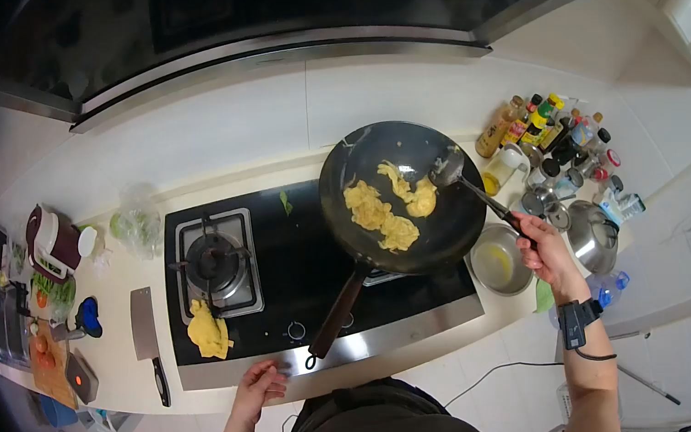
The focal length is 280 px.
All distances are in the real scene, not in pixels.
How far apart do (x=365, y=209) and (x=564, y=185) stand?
70.0cm

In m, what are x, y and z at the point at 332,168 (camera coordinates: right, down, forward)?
(-0.025, -0.089, 0.530)

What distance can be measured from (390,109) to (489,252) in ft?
1.562

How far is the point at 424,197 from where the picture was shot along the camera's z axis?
63.9cm

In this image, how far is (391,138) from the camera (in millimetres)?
646

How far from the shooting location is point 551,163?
2.236ft

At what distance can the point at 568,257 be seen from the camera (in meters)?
0.326

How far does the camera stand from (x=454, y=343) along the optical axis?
0.566m

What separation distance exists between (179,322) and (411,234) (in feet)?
1.921

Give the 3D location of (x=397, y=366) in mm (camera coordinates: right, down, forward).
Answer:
(99, 322, 535)

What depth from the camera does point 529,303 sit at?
24.19 inches

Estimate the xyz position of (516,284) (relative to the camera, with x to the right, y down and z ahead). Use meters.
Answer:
(0.433, 0.179, 0.614)

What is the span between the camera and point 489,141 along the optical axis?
0.775m

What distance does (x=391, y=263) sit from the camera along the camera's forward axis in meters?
0.592

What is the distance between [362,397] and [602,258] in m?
0.905

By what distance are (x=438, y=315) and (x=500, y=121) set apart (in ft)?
2.070

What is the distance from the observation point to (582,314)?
0.911 ft
